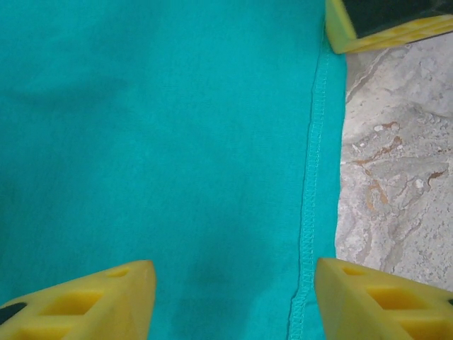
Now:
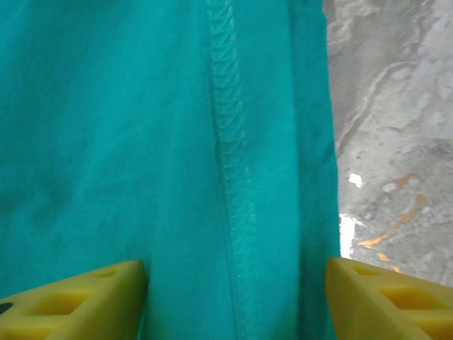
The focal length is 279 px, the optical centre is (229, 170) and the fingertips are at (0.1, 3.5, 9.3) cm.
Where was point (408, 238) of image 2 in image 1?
[386, 163]
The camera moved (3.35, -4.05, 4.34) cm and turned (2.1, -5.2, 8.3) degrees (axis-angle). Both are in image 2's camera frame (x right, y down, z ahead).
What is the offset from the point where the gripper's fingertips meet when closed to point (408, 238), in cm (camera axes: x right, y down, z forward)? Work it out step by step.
Match in image 1: (386, 163)
Lens distortion: small
With the camera's turn undone = (386, 163) rotated by (-2.1, 5.2, -8.3) degrees = (419, 147)
Disparity in y = 147 - 238 = -91 px
Pixels from centre = 147 - 170 = -23 px
Depth = (focal length * move down - pixels from centre * move ahead) / disparity = (279 * (-4.05) - (-23) * 4.34) / (-91) = (-1129.95 - (-99.82)) / (-91) = -1030.13 / (-91) = 11.3 cm
Right of the camera = (x - centre x) * depth / focal length = (408 - 229) * 11.3 / 279 = 7.2 cm
Down from the camera = (y - centre y) * depth / focal length = (238 - 170) * 11.3 / 279 = 2.8 cm
Offset = (right, down, depth) - fingertips = (7.2, 2.8, 11.3) - (0.1, 3.5, 9.3) = (7.1, -0.7, 2.0) cm
Is that point where the fingertips would close? no
